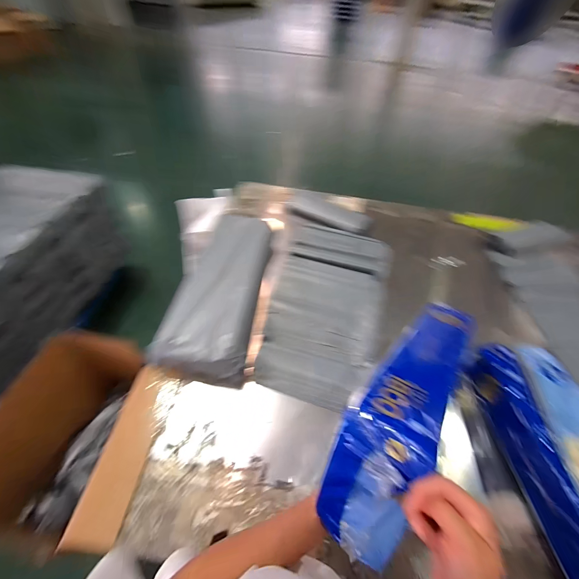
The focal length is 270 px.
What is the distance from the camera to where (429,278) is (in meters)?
1.199

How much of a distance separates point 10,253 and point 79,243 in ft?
1.179

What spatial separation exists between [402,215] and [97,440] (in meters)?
1.655

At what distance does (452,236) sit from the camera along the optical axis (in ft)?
4.445

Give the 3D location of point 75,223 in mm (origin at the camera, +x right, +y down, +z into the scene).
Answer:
(-1159, -355, 1481)

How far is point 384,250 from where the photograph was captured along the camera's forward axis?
46.43 inches

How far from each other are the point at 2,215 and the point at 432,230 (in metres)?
2.085

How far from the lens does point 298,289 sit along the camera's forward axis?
104.4 cm

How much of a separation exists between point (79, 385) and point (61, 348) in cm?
12.6

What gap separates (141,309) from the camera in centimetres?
195.3

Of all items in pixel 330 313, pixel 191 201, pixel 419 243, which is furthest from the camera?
pixel 419 243

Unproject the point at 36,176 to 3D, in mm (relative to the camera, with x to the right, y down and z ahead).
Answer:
(-1330, -595, 1437)

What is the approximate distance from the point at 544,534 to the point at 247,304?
86.8 cm

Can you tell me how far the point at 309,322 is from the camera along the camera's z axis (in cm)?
95.1

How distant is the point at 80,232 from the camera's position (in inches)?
59.60

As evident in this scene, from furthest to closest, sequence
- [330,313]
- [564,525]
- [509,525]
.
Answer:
[330,313] > [509,525] > [564,525]

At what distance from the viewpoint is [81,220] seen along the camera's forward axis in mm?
1511

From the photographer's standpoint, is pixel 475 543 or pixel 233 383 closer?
pixel 475 543

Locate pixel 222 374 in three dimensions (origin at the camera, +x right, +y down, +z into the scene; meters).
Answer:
(-0.174, 0.224, 0.715)

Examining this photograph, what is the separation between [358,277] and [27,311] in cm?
148.9

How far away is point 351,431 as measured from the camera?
1.101 feet

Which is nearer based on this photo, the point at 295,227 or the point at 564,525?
the point at 564,525
